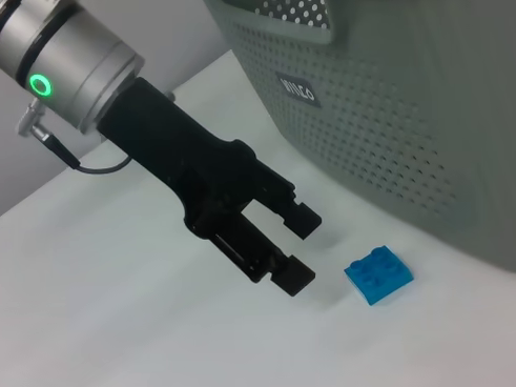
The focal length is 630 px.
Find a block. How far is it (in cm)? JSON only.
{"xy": [379, 273], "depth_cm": 39.5}
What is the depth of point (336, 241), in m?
0.452
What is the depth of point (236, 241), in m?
0.368
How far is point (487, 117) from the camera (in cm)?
28.6
